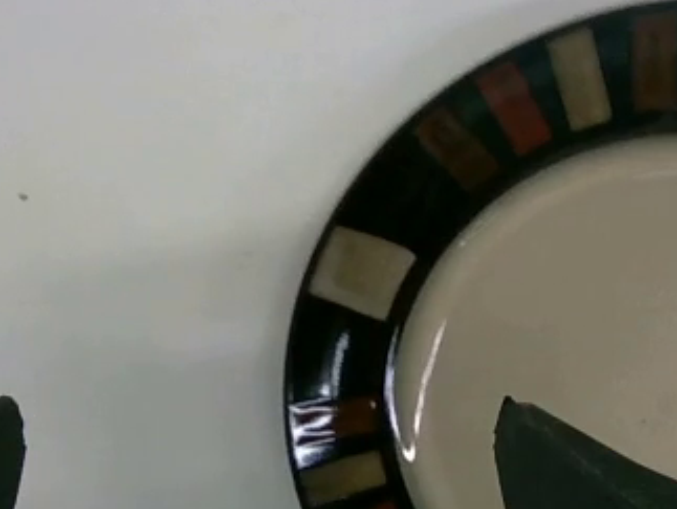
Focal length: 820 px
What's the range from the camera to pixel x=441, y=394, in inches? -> 9.8 inches
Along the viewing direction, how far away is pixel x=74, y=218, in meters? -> 0.289 meters
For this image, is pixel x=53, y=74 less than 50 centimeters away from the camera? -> yes
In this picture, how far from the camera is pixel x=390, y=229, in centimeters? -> 23.8 centimeters
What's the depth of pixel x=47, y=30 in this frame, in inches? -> 11.2 inches
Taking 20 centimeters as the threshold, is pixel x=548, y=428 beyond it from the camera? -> no
